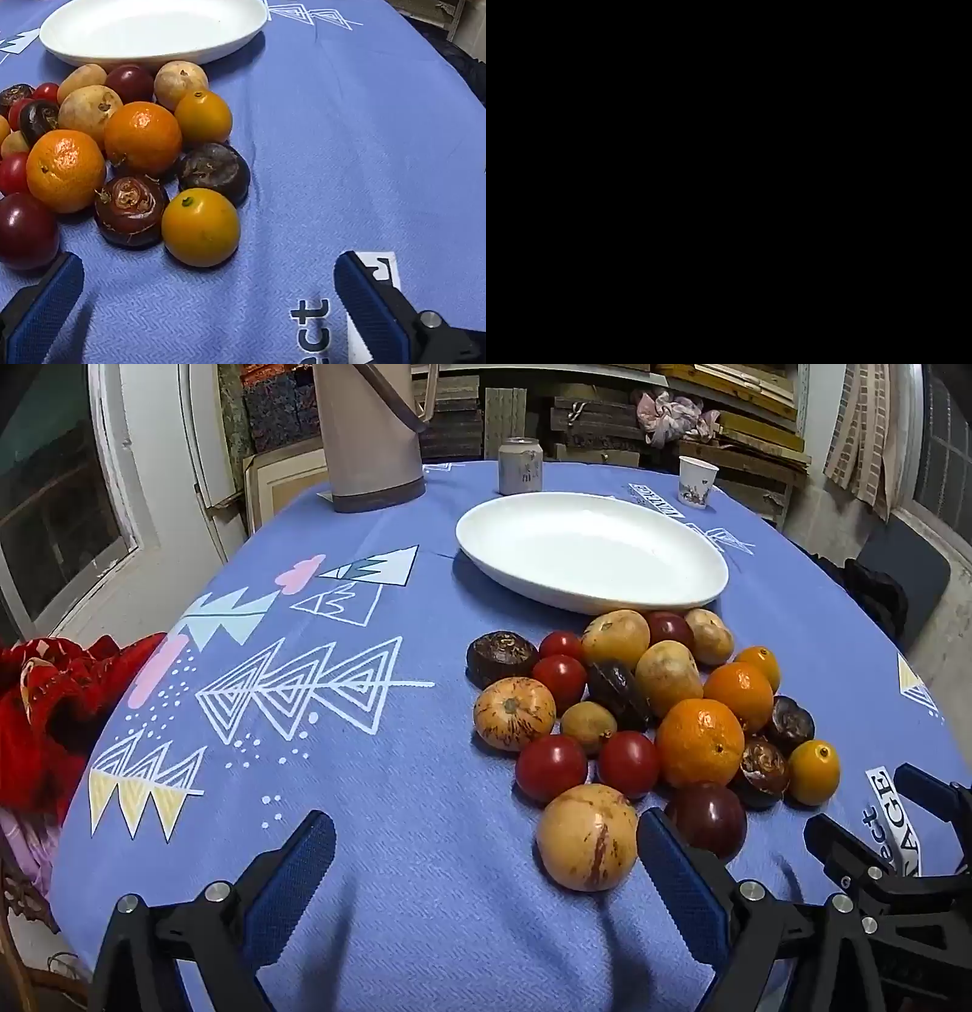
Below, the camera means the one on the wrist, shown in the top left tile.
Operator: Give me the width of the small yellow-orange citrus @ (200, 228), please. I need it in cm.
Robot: Something like 3.7 cm.
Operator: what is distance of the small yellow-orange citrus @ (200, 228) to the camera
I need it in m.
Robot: Estimated at 0.132 m.
